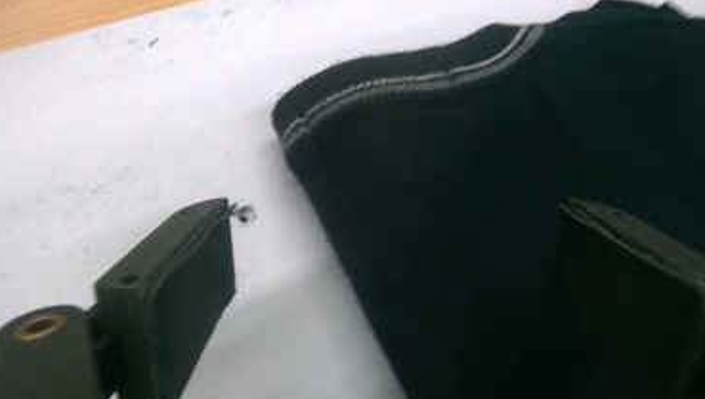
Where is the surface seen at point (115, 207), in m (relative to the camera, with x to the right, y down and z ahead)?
(-0.081, 0.003, 0.141)

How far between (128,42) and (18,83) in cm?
4.6

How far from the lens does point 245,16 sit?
0.198m

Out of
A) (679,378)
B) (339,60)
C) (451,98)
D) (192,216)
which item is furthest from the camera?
(339,60)

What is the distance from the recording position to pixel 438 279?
4.56 inches

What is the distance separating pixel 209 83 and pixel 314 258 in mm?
92

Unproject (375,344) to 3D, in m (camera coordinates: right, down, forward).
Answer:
(0.007, 0.043, 0.122)

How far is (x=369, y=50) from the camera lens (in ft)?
0.626

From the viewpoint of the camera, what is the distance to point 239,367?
4.59 inches

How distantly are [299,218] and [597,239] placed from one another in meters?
0.090

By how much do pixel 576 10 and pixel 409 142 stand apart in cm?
15.3

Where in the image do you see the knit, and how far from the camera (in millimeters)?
[520, 205], 129 millimeters

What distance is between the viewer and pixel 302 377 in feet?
0.382

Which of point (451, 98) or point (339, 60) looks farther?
point (339, 60)

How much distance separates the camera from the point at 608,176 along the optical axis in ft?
0.446

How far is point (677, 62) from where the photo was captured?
0.162 m

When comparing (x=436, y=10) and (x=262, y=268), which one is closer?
(x=262, y=268)

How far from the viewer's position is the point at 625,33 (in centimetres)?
16.6
